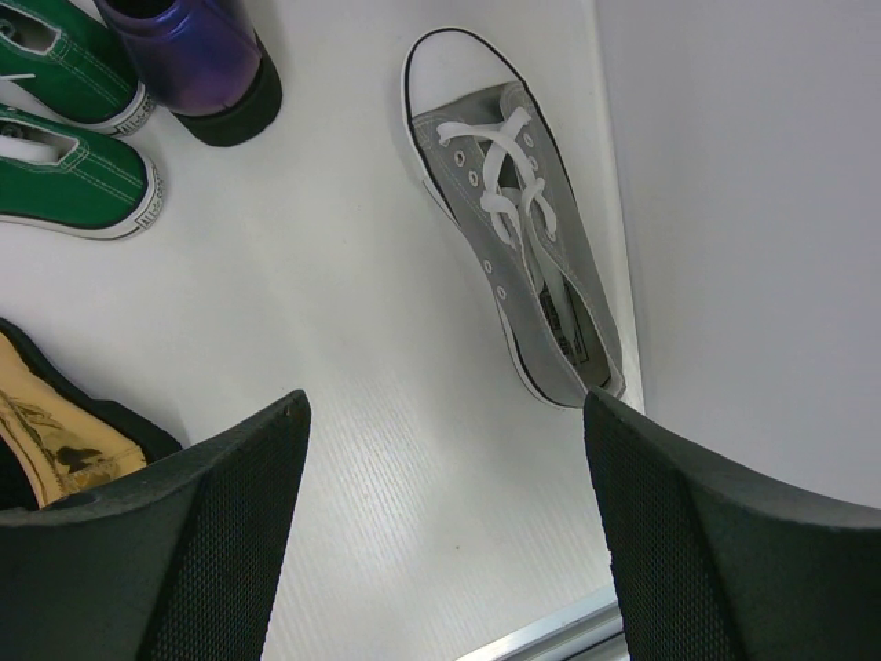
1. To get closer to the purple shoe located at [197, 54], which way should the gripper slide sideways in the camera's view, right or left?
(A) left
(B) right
(A) left
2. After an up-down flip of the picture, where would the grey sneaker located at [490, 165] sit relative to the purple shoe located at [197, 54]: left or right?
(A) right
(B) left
(A) right
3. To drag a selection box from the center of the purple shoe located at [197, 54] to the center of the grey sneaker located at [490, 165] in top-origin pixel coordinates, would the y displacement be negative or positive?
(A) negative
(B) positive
(B) positive
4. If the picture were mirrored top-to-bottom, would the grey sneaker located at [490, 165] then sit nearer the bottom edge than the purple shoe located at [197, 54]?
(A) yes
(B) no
(B) no
